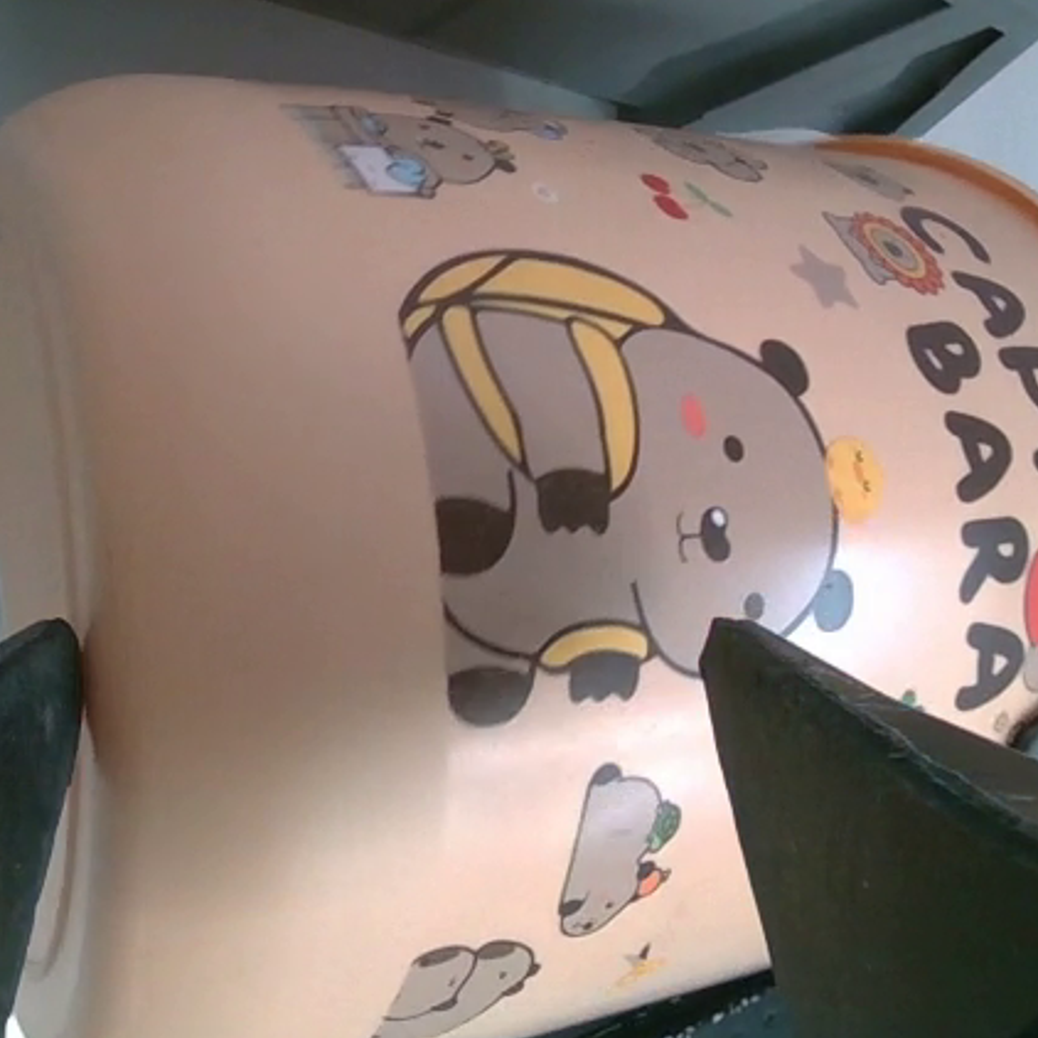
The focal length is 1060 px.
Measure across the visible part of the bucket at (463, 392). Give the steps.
Real size ~ 17.0 cm
Edge pixels: (520, 114), (654, 997)
Apparent size = sqrt((654 - 520)**2 + (997 - 114)**2) = 893 px
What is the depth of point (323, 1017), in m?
0.163
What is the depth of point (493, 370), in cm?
16.5
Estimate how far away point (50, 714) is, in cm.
13.3
